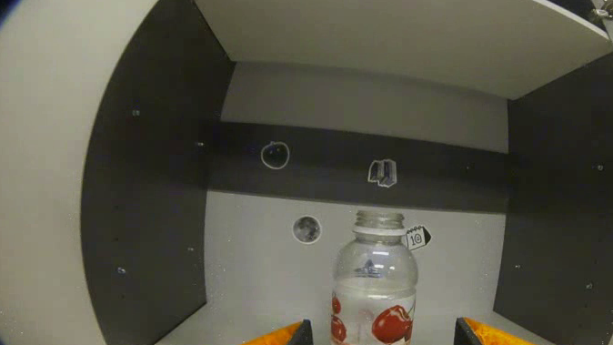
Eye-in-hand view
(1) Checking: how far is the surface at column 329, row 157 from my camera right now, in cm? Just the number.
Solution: 41.6
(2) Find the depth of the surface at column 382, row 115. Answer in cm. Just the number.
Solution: 41.9
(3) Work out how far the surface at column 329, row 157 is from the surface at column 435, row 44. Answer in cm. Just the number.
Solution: 22.9
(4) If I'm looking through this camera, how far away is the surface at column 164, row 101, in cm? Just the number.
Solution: 27.3
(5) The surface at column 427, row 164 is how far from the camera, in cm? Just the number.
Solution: 40.3
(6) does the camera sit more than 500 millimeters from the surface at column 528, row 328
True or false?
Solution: False.
